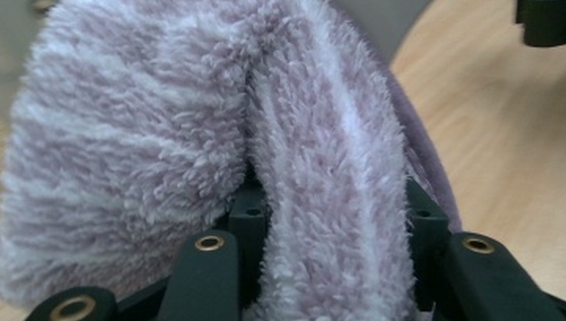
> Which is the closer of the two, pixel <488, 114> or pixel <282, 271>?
Pretty sure it's pixel <282, 271>.
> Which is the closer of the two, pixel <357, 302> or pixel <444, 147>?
Pretty sure it's pixel <357, 302>.
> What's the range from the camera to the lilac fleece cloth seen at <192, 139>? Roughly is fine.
The camera is 8 cm from the lilac fleece cloth seen at <192, 139>.
